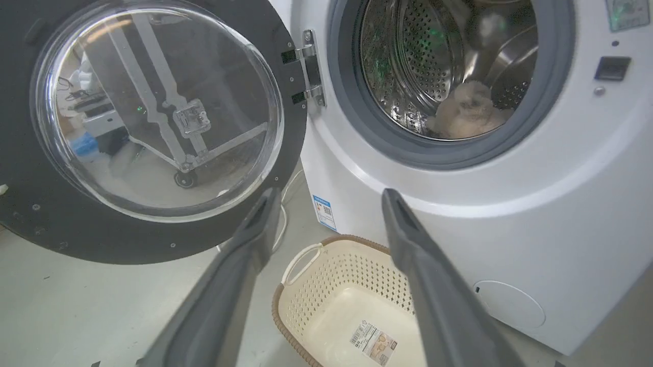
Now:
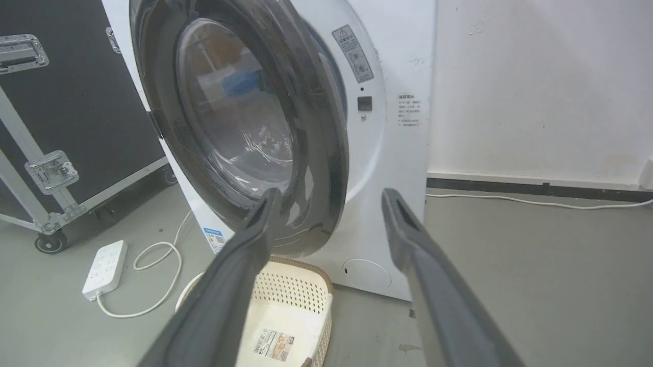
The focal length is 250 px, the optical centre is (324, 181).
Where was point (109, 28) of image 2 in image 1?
out of view
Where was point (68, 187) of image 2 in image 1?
[202, 134]
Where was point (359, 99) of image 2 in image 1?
[603, 60]
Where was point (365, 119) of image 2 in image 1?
[602, 94]
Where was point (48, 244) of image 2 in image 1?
[183, 180]
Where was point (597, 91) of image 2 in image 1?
out of view
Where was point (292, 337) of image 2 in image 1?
[394, 342]
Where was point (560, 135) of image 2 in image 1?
out of view
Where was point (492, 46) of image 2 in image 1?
out of view
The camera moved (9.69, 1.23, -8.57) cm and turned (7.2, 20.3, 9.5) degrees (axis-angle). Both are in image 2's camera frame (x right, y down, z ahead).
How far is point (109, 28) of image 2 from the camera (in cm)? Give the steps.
In image 1: out of view, so can't triangulate
Depth ~ 94.8 cm
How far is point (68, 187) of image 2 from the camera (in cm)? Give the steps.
In image 1: (202, 134)
Lens distortion: too large to triangulate
Depth ~ 89.7 cm
